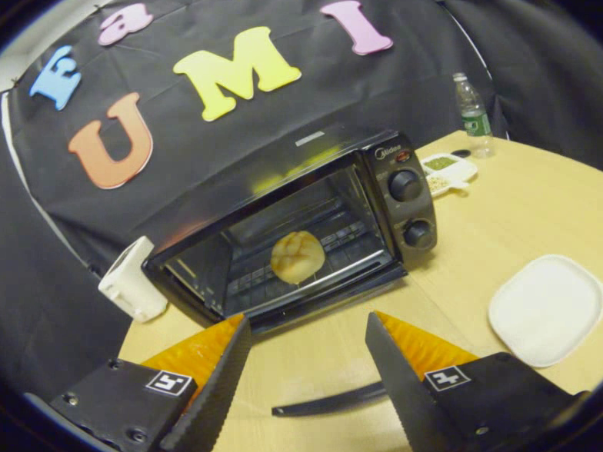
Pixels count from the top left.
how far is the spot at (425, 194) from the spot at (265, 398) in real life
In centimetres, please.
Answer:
35.0 cm
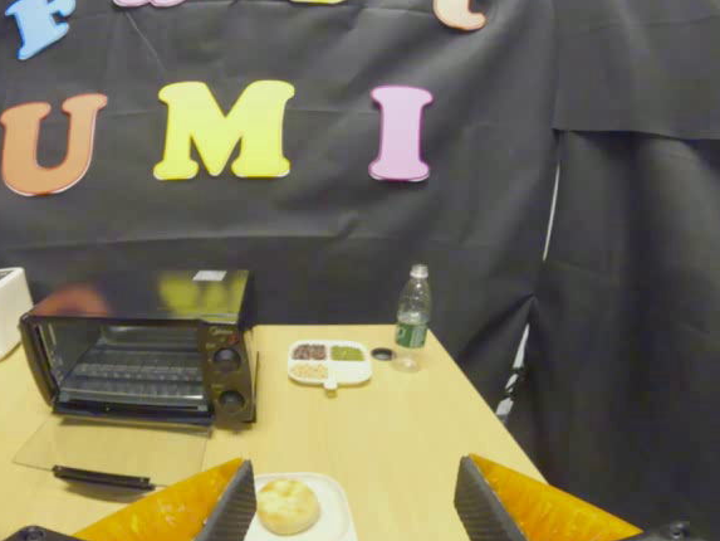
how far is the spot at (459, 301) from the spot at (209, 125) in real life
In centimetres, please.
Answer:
89.4 cm
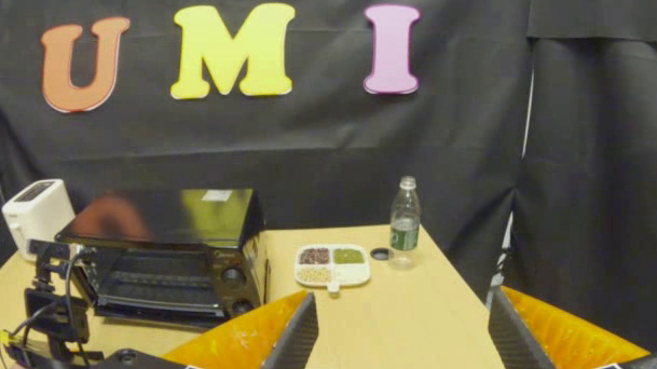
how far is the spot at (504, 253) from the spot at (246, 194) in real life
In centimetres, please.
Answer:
99.9 cm
